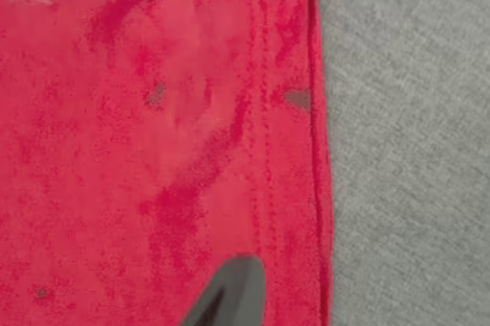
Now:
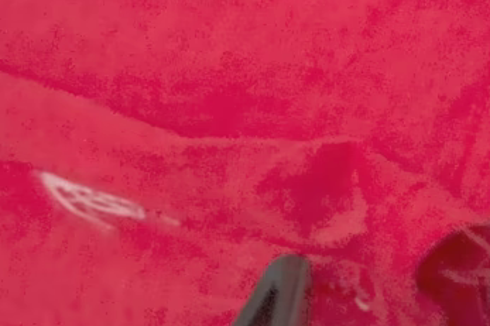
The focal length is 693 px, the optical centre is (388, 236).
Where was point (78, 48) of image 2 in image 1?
[46, 221]
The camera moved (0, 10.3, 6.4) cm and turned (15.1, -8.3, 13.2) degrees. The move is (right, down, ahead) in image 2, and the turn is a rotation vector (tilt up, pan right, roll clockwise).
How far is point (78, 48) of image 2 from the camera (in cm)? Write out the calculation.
In image 1: (46, 221)
Lens distortion: small
Without the rotation = (46, 221) rotated by (-15.1, 8.3, -13.2) degrees = (178, 468)
Disparity in y = 468 − 48 = 420 px
Pixels from centre = 468 − 236 = 232 px
Depth = (focal length × move down − pixels from centre × move ahead) / disparity = (693 × 10.3 − 232 × 6.4) / 420 = (7137.9 − 1484.8) / 420 = 5653.1 / 420 = 13.5 cm
